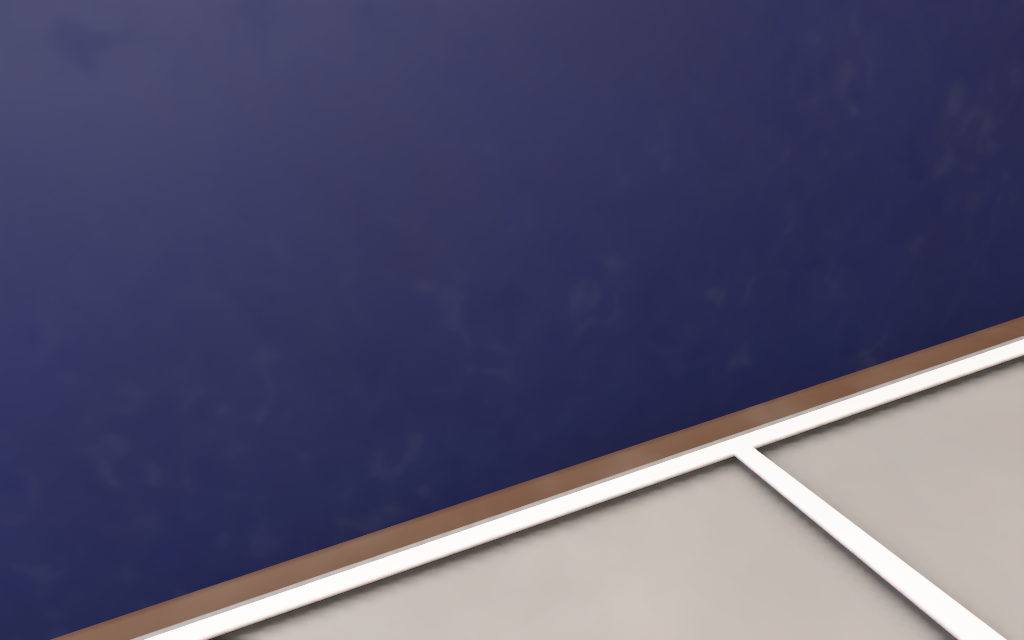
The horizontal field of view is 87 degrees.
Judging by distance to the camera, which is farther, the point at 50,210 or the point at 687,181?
the point at 687,181

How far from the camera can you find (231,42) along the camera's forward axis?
271 mm

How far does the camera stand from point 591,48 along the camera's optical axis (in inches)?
12.39

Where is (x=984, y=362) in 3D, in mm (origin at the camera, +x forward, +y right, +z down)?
(164, 144, 13)

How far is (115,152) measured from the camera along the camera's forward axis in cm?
27.2

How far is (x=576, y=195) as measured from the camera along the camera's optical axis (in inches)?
13.29

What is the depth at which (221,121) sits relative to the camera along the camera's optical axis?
0.917 ft

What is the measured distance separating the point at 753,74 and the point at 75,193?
0.393m

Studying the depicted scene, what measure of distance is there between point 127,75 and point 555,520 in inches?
11.46

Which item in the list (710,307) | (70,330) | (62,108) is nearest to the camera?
(62,108)

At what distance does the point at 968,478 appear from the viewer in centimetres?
12.8

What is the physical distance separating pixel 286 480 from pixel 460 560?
24.9cm

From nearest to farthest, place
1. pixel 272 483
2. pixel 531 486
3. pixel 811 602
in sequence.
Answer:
1. pixel 811 602
2. pixel 531 486
3. pixel 272 483

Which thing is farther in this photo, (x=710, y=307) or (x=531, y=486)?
(x=710, y=307)

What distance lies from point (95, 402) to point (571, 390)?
0.937ft

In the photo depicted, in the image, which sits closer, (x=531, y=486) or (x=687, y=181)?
(x=531, y=486)

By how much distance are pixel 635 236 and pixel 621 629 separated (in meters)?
0.279

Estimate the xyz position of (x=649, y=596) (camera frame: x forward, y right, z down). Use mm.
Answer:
(115, 29, 59)

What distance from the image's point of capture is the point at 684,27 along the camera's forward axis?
324 mm

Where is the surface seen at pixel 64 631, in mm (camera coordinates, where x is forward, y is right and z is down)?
(336, -279, 194)

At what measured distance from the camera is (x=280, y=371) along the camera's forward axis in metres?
0.323

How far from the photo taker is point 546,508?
142 mm

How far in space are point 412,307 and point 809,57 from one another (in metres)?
0.303
